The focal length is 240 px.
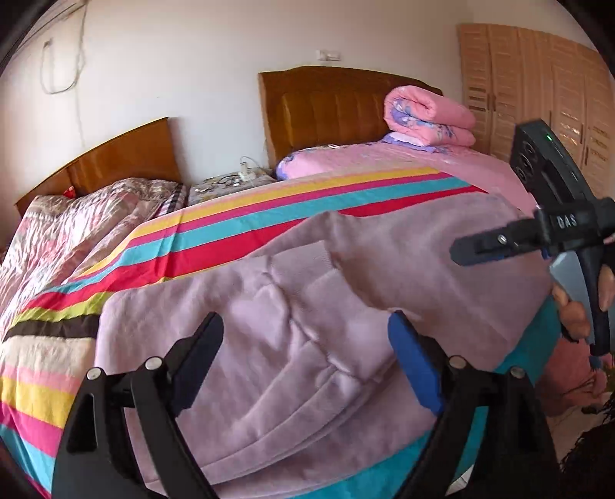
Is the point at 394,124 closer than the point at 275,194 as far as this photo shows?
No

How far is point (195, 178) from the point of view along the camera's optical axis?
1.43m

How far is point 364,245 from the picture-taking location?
0.929ft

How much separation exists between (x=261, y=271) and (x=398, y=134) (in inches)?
65.05

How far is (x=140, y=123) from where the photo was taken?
107.4 centimetres

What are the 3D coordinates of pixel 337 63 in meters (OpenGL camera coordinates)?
(0.235, 1.407, -1.344)

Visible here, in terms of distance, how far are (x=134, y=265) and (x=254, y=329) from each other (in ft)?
0.91

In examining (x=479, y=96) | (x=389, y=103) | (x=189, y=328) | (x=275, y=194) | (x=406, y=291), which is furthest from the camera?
(x=479, y=96)

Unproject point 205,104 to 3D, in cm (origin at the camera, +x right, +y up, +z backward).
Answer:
(-63.6, 94.3, -120.4)

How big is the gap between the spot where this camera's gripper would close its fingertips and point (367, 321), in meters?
0.06

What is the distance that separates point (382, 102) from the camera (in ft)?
4.87

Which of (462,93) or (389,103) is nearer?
(389,103)

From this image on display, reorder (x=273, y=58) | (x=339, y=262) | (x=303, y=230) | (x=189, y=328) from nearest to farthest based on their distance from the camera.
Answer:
(x=189, y=328) → (x=339, y=262) → (x=303, y=230) → (x=273, y=58)

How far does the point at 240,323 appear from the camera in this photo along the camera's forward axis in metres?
0.18

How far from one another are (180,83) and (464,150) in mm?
2112

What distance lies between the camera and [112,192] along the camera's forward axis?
3.216ft

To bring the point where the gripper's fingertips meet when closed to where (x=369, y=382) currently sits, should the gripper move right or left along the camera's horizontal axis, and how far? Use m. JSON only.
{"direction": "right", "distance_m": 0.041}

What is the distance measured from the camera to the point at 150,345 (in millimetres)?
161

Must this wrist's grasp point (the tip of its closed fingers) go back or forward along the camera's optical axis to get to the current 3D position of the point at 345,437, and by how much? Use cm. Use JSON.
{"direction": "back", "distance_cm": 2.1}

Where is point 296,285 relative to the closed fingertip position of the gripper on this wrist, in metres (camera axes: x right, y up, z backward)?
(-0.007, 0.007, -0.068)

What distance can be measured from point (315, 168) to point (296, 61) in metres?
0.95

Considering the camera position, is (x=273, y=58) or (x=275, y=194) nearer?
(x=275, y=194)

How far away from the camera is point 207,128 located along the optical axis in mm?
1298

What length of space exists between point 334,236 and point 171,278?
0.22m

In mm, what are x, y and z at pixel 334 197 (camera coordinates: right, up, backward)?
(56, 104, -442)

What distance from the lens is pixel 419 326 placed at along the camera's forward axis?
0.18 m

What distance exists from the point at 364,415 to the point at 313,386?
0.04 metres
